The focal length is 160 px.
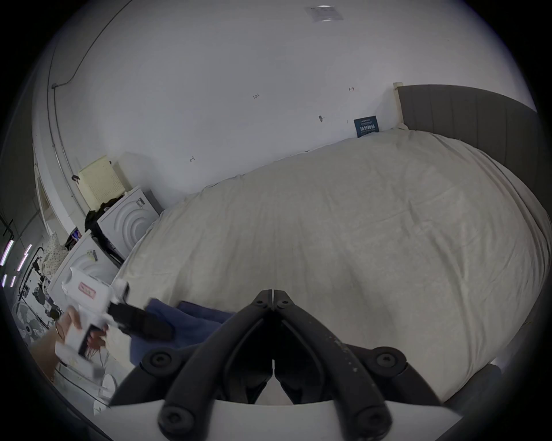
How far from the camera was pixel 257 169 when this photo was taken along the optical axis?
1001mm

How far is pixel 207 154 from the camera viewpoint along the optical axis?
108.2cm

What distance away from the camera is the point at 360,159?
1.906ft

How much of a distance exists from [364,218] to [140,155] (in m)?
1.72

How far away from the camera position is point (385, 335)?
0.16m

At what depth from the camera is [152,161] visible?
3.623ft

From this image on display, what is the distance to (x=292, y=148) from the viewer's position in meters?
1.03

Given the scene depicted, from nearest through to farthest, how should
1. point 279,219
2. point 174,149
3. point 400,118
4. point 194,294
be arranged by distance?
point 194,294
point 279,219
point 400,118
point 174,149

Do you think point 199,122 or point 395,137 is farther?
point 199,122

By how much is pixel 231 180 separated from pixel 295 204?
68.3cm

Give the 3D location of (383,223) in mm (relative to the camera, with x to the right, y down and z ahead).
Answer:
(235, 5, 306)

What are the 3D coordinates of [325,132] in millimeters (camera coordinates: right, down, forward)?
(324, -588, 954)

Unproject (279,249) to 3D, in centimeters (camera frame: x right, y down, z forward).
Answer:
(0.8, 6.6, 36.7)

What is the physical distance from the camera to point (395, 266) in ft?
0.75

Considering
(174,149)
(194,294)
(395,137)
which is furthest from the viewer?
(174,149)

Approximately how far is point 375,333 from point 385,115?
1.27m

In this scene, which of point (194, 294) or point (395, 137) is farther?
point (395, 137)

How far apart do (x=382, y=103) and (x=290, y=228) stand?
113.7cm

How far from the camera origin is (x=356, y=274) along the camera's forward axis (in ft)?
0.83

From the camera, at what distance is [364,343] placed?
0.16 m

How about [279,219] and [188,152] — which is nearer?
[279,219]

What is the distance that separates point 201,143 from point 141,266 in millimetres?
913

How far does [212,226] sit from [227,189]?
14.51 inches
